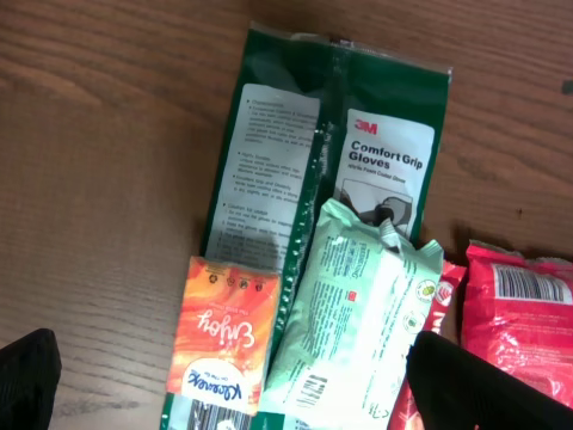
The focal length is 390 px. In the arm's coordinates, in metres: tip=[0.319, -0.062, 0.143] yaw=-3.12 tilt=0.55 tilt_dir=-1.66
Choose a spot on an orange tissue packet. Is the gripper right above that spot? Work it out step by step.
Orange tissue packet: at (232, 294)
Where the gripper would land: (214, 298)
Error right in the picture: about 0.010 m
Error up in the picture: about 0.003 m
Picture right, in the arm's axes = (cos(yaw), sin(yaw)) = (cos(-3.12), sin(-3.12)) = (-1.000, -0.022)
Picture up, in the arm's axes = (-sin(yaw), cos(yaw)) = (0.022, -1.000)
Move = error right * picture right + error up * picture up = 0.010 * (-1.000, -0.022) + 0.003 * (0.022, -1.000) = (-0.010, -0.003) m
New position = tip + move = (0.319, -0.062) + (-0.010, -0.003) = (0.309, -0.065) m
Length of the move = sqrt((-0.010)^2 + (-0.003)^2) = 0.010 m
Lined up (within 0.02 m)? 0.010 < 0.02, so yes
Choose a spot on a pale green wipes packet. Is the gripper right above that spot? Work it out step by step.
Pale green wipes packet: at (369, 280)
Where the gripper would land: (214, 298)
Error right in the picture: about 0.086 m
Error up in the picture: about 0.010 m
Picture right, in the arm's axes = (cos(yaw), sin(yaw)) = (cos(-3.12), sin(-3.12)) = (-1.000, -0.022)
Picture up, in the arm's axes = (-sin(yaw), cos(yaw)) = (0.022, -1.000)
Move = error right * picture right + error up * picture up = 0.086 * (-1.000, -0.022) + 0.010 * (0.022, -1.000) = (-0.086, -0.012) m
New position = tip + move = (0.319, -0.062) + (-0.086, -0.012) = (0.233, -0.074) m
Length of the move = sqrt((-0.086)^2 + (-0.012)^2) = 0.087 m
Lined up (within 0.02 m)? 0.087 >= 0.02, so no
